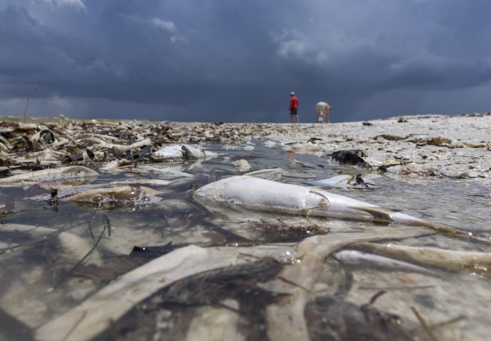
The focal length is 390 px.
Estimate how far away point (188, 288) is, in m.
0.366
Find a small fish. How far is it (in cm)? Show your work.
Pixel: (377, 261)
Opposite edges: (334, 253), (434, 273)
Apparent size = sqrt((434 - 334)^2 + (273 - 253)^2) = 102 px
Physical size ≈ 11.2 cm
Depth = focal length * physical size / apparent size = 390 * 11.2 / 102 = 42.8 cm
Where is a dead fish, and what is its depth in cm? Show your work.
Pixel: (300, 201)
Opposite edges: (196, 190), (488, 237)
Apparent size = sqrt((488 - 196)^2 + (237 - 190)^2) = 296 px
Physical size ≈ 45.5 cm
Depth = focal length * physical size / apparent size = 390 * 45.5 / 296 = 59.9 cm
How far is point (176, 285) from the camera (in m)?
0.369
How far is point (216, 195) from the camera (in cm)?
64.7
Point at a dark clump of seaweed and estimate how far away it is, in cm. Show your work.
Pixel: (287, 231)
Opposite edges: (255, 228), (327, 232)
Apparent size = sqrt((327 - 255)^2 + (232 - 228)^2) = 72 px
Physical size ≈ 9.4 cm
Depth = focal length * physical size / apparent size = 390 * 9.4 / 72 = 50.9 cm
